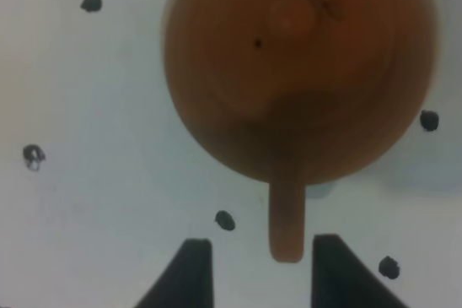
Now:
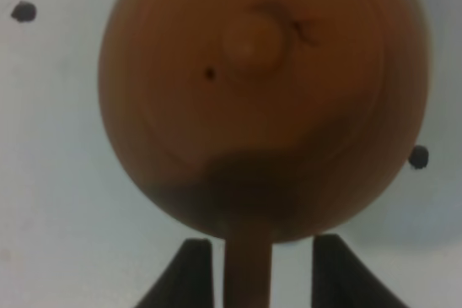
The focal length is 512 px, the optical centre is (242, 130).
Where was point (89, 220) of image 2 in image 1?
[148, 178]
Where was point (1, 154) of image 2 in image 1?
[73, 124]
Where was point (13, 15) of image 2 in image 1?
[82, 6]
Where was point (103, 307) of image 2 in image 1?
[160, 251]
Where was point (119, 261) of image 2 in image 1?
[173, 212]
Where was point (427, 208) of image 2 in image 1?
[437, 166]
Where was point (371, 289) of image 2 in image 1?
on the gripper
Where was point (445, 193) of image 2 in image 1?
[453, 153]
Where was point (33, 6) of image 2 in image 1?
out of view
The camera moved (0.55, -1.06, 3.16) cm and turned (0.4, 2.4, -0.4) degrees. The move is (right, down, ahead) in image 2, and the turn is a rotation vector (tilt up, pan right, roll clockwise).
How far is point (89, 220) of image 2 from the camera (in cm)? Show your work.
In image 1: (148, 178)
Lens distortion: small
Corrected for the turn = (148, 178) rotated by (-0.4, -2.4, 0.4) degrees = (125, 181)
Disparity in y = 181 - 220 = -39 px
Pixels from centre = 181 - 130 = 51 px
Depth = (focal length · move down - pixels from centre · move ahead) / disparity = (512 · (-1.06) - 51 · 3.16) / (-39) = (-542.72 - 161.16) / (-39) = -703.88 / (-39) = 18.0 cm
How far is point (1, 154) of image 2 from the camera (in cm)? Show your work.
In image 1: (73, 124)
Lens distortion: small
Corrected for the turn = (73, 124) rotated by (-0.4, -2.4, 0.4) degrees = (49, 126)
Disparity in x = 49 - 1 = 48 px
Pixels from centre = 49 - 242 = -193 px
Depth = (focal length · move right - pixels from centre · move ahead) / disparity = (512 · 0.55 - (-193) · 3.16) / 48 = (281.6 - (-609.88)) / 48 = 891.48 / 48 = 18.6 cm
